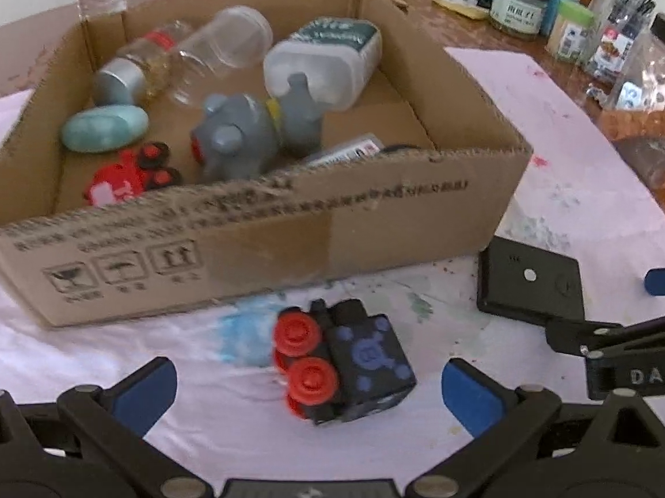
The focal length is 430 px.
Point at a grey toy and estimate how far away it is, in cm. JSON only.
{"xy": [242, 133], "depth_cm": 20.9}
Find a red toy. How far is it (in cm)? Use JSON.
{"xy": [140, 171], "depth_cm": 20.2}
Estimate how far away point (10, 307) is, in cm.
19.4
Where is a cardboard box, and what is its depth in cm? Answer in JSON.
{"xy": [187, 246], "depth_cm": 16.6}
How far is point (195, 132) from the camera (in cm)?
22.3
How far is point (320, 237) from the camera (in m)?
0.181
